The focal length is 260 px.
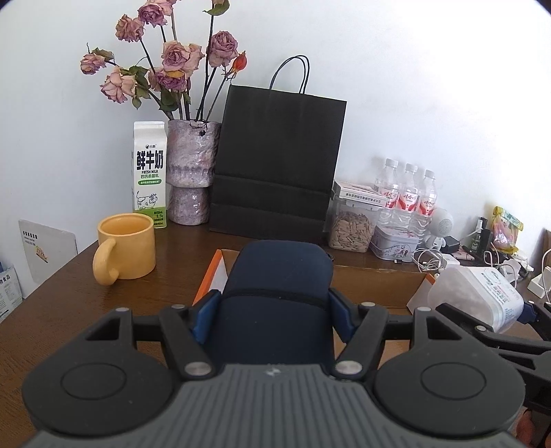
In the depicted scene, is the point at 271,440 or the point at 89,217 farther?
the point at 89,217

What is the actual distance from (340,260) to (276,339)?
433 millimetres

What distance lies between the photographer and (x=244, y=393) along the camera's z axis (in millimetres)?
50

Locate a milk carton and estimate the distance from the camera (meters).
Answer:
(150, 174), 0.474 meters

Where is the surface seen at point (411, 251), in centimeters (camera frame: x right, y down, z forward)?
(32.8, 4.9, 55.2)

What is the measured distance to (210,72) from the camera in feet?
1.442

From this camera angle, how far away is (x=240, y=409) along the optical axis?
0.045 meters

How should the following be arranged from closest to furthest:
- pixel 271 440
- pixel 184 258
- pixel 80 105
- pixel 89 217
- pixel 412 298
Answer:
pixel 271 440
pixel 412 298
pixel 184 258
pixel 80 105
pixel 89 217

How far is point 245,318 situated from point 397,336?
0.069 metres

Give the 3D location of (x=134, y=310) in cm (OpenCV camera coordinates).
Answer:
(-18.1, 10.4, 28.6)

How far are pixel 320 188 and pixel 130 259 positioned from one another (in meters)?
0.384

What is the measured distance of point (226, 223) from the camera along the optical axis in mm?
559

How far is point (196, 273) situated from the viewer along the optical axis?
0.395 m

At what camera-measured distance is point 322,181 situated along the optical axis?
0.519 meters

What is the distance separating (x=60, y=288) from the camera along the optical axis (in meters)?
0.277

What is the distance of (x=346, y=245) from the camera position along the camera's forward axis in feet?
1.846

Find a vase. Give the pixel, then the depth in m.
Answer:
[193,172], 0.517 m

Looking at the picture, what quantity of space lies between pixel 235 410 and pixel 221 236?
1.681 feet

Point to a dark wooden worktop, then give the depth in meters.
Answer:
[62, 286], 0.283 meters

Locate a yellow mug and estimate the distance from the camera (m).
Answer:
(125, 246), 0.320 m

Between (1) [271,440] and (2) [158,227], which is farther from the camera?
(2) [158,227]
